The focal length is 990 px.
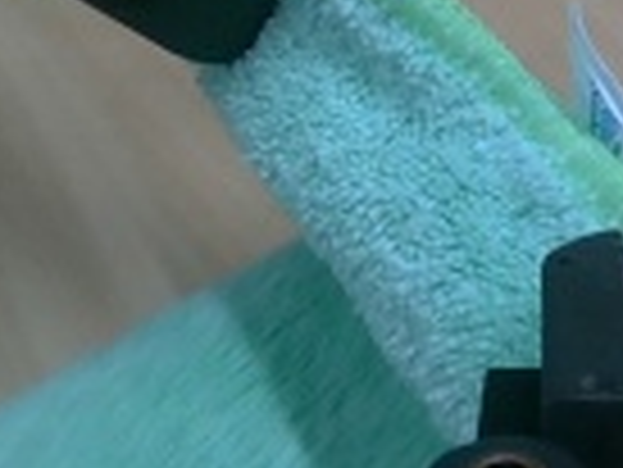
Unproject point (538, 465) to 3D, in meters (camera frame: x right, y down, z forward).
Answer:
(0.016, 0.016, 0.068)

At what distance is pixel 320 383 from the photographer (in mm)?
200

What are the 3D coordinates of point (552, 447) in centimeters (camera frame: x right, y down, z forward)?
(1.7, 1.6, 7.0)

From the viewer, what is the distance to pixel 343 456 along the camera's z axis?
18.8cm

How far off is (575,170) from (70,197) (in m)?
0.184

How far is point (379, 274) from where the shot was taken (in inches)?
4.57

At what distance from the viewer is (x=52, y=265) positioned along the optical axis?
0.249 m

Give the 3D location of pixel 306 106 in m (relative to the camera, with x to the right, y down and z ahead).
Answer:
(0.000, -0.018, 0.146)

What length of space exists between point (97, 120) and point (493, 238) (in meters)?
0.198

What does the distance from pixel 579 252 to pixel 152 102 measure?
0.683 feet

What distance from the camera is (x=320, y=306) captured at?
8.34 inches

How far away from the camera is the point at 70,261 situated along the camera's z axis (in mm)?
248

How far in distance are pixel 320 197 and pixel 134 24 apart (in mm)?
54

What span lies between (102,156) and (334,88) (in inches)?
5.58

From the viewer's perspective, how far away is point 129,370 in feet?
0.714

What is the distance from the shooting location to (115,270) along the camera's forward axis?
243mm

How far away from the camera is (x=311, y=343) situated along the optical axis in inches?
8.15
